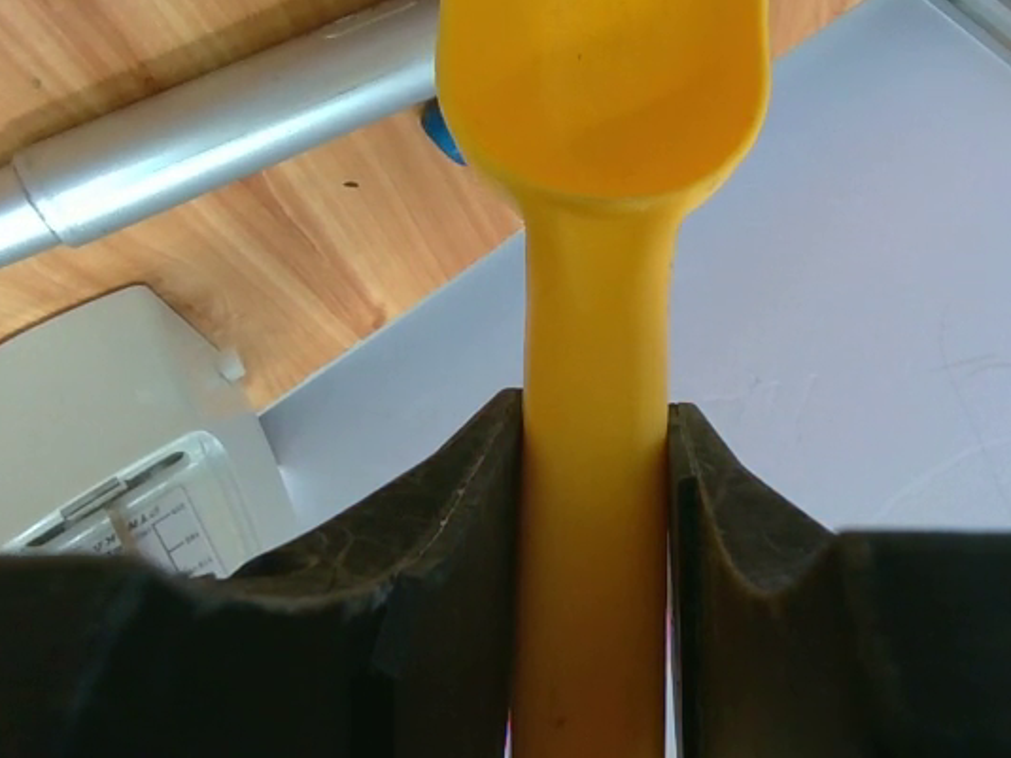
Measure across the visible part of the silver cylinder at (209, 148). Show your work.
True size ≈ 3.2 cm
Edge pixels: (183, 83), (224, 185)
Size in pixels = √((224 − 183)² + (185 − 83)²) = 110 px
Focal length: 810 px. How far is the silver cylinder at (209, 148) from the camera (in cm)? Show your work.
Depth = focal length × true size ÷ size in pixels = 810 × 3.2 ÷ 110 = 23.6 cm
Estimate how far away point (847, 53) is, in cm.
57.1
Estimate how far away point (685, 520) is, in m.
0.092
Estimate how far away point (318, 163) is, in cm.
31.5
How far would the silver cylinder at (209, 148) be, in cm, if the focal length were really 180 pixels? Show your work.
Depth = focal length × true size ÷ size in pixels = 180 × 3.2 ÷ 110 = 5.2 cm
